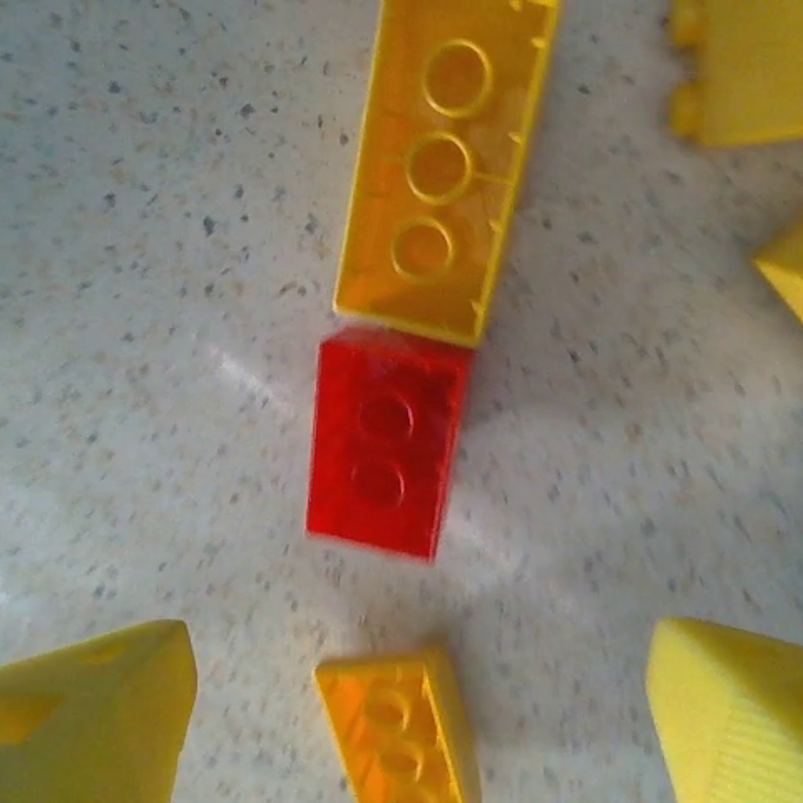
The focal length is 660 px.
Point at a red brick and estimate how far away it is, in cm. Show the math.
Pixel: (385, 444)
Edges: (362, 544), (399, 333)
Apparent size = √((399 − 362)² + (544 − 333)²) = 214 px
True size ≈ 5.0 cm
Depth = focal length × true size / apparent size = 660 × 5.0 / 214 = 15.4 cm
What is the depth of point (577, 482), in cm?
16.1
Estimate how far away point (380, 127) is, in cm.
12.5
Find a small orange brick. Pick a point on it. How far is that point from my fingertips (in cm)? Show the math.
Where the fingertips would meet: at (418, 651), depth ≈ 9.3 cm
Small orange brick: at (398, 718), depth ≈ 17.1 cm
Ahead = object depth − fingertip depth = 17.1 − 9.3 = 7.8 cm
Right of the fingertips ≈ -0.4 cm
Down from the fingertips ≈ 4.7 cm
Straight-line distance = √(ahead² + right² + down²) = √(7.8² + (-0.4)² + 4.7²) = 9.1 cm
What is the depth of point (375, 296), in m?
0.14
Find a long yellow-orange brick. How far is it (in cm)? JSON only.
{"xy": [442, 159], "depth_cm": 12.6}
